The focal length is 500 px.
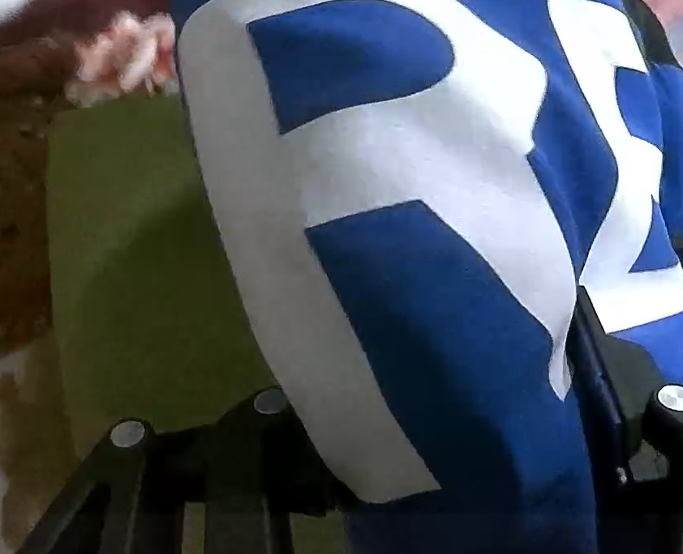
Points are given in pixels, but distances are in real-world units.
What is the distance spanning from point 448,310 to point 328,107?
1.54 inches

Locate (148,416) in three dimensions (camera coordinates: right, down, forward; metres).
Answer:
(-0.092, 0.066, 0.214)

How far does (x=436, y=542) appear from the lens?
9.1 cm

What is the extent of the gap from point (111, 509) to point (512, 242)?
84 mm

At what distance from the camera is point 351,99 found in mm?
80

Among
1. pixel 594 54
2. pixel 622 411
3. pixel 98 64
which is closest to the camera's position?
pixel 622 411

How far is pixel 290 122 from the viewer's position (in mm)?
82

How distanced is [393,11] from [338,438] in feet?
0.264

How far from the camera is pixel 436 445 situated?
8.4 centimetres

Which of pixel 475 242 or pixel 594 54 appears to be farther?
pixel 594 54

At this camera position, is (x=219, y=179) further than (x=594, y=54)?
No

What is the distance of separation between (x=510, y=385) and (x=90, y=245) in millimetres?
232

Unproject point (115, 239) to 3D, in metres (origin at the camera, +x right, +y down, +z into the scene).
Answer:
(-0.118, -0.014, 0.239)

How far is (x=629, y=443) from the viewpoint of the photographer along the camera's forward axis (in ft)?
0.241

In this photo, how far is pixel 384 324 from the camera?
81 millimetres

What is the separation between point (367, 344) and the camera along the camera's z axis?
3.25 inches

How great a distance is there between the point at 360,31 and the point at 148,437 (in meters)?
0.085

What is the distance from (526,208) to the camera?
83mm

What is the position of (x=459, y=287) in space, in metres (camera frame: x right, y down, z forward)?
(0.019, 0.002, 0.080)

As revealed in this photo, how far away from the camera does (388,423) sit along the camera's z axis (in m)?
0.085

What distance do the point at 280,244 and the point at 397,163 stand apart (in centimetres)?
2.4

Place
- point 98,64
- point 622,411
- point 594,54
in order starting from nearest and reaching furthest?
point 622,411, point 594,54, point 98,64
